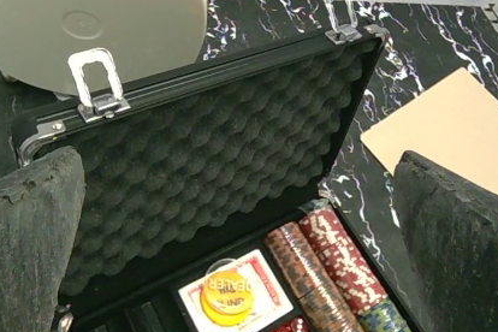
> Teleop here, how wide is the yellow dealer button so I can set the jaws, in mm?
Around 47mm.
> Quick one: depth of the yellow dealer button, in mm?
Around 473mm.
